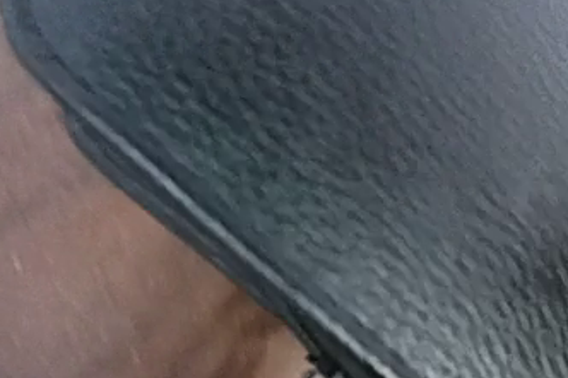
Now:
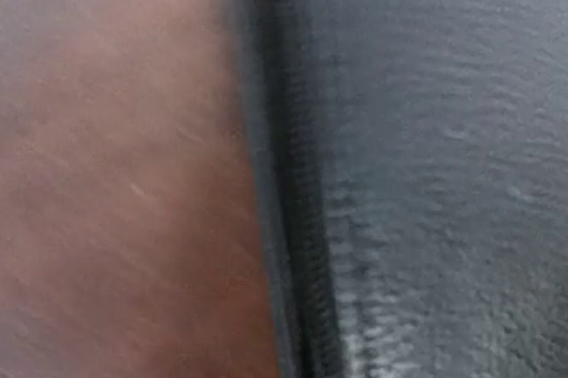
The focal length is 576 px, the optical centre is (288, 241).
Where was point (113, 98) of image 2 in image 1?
out of view
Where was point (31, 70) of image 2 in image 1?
out of view
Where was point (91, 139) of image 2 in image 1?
out of view
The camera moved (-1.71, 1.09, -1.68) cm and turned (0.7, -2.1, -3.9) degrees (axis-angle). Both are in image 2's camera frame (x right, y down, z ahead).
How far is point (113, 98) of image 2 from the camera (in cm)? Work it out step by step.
Same point in image 1: out of view, so can't triangulate
Depth by eye ~ 12.4 cm
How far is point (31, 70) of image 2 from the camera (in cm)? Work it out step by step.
Same point in image 1: out of view, so can't triangulate
Depth by eye ~ 12.2 cm
